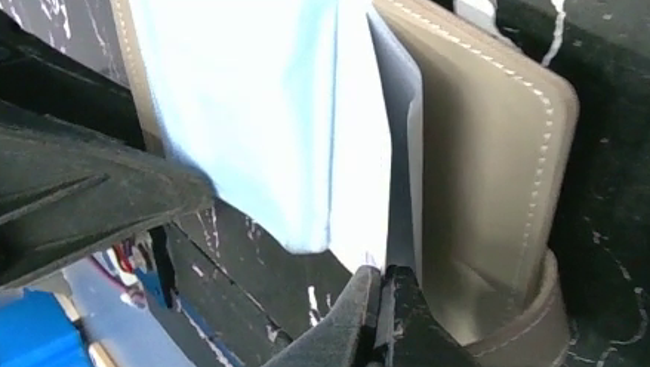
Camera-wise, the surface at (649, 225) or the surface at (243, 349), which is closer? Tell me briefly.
Closer: the surface at (649, 225)
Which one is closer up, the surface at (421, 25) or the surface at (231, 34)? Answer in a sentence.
That's the surface at (421, 25).
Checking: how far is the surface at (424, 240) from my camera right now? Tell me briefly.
Somewhere near 16.7cm.
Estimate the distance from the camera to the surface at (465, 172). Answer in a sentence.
That's 14.3cm.
